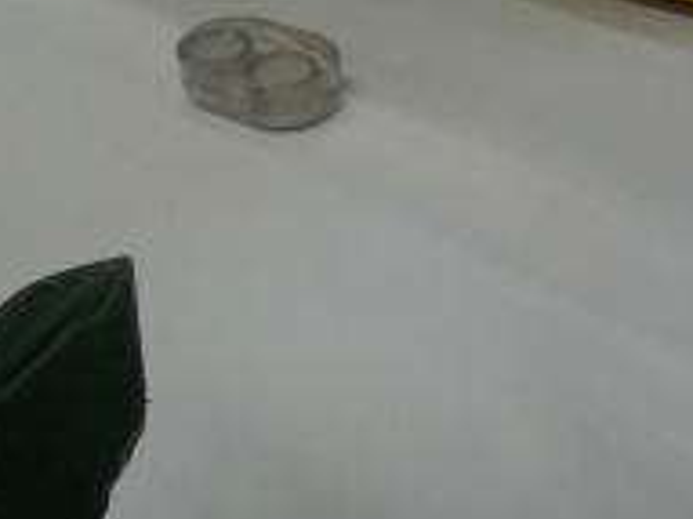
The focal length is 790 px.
Question: For this image, determine the depth of the surface at (x=665, y=451). Use inches. Digits only.
Answer: 7

Question: Which of these two is further from the camera: the surface at (x=146, y=168), the surface at (x=259, y=263)?
Answer: surface at (x=146, y=168)

Question: How much more remote from the camera is the surface at (x=23, y=255) than the surface at (x=96, y=477), in inches? Digits only.
Answer: 6

